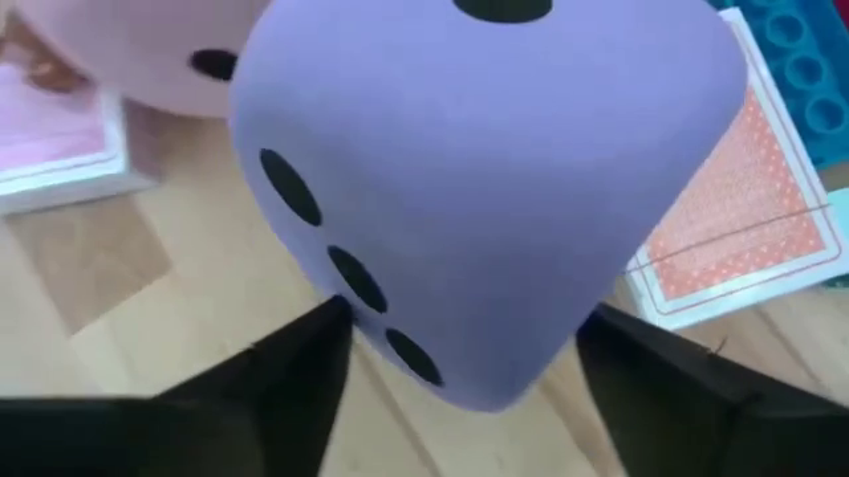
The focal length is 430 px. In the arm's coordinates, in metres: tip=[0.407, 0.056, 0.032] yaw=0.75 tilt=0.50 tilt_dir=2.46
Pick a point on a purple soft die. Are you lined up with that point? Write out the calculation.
Purple soft die: pixel (475, 141)
Spot straight below the gripper: (467, 313)
Offset right in the image ≈ 0.001 m
Offset up in the image ≈ 0.024 m
Image right, in the arm's axes = (cos(yaw), sin(yaw)) = (cos(0.75), sin(0.75)) = (0.732, 0.682)
Image up, in the arm's axes = (-sin(yaw), cos(yaw)) = (-0.682, 0.732)
Move = offset right × image right + offset up × image up = 0.001 × (0.732, 0.682) + 0.024 × (-0.682, 0.732) = (-0.016, 0.018) m
New position = tip + move = (0.407, 0.056) + (-0.016, 0.018) = (0.391, 0.074) m
Distance to move = √((-0.016)² + 0.018²) = 0.024 m
Lined up (within 0.02 m)? 0.024 ≥ 0.02, so no
